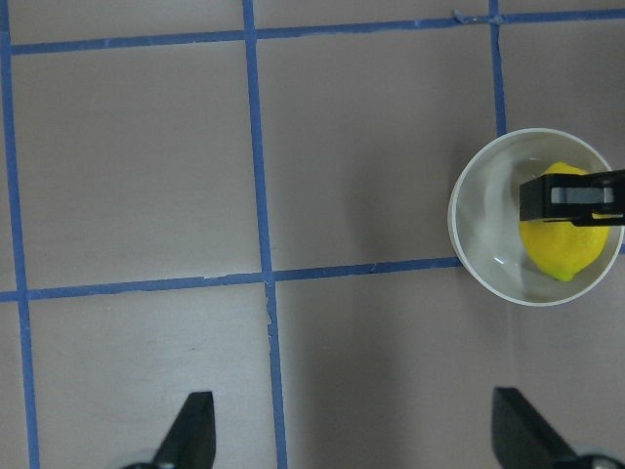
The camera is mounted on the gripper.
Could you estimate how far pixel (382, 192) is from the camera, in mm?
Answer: 450 mm
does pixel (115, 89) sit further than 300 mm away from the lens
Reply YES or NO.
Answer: YES
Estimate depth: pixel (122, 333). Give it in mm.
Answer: 443 mm
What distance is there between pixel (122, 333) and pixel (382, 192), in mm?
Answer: 290 mm
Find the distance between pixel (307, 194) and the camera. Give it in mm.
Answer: 448 mm
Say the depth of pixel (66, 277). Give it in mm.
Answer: 442 mm
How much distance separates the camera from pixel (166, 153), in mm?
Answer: 445 mm
